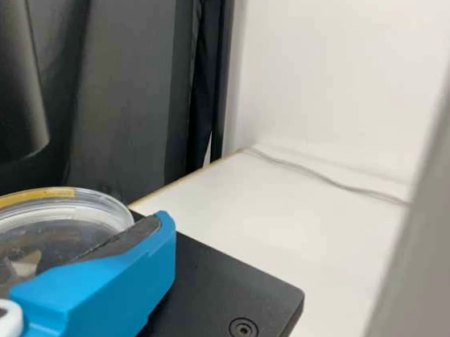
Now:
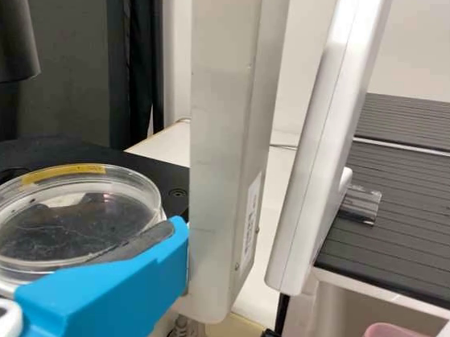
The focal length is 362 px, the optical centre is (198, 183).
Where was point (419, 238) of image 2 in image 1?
out of view
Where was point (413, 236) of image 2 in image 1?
out of view
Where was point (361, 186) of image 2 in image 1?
out of view
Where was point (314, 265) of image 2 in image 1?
out of view
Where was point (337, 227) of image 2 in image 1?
out of view
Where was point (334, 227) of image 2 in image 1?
out of view
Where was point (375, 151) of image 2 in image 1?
out of view
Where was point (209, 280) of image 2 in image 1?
out of view
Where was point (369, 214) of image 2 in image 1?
out of view
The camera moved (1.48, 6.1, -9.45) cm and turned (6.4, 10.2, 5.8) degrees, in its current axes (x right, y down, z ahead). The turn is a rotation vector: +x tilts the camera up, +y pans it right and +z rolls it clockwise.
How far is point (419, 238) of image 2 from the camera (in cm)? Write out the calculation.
Match in image 1: out of view, so can't triangulate
Estimated depth ≈ 24.1 cm
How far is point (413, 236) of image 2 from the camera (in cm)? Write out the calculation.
Match in image 1: out of view, so can't triangulate
Estimated depth ≈ 24.3 cm
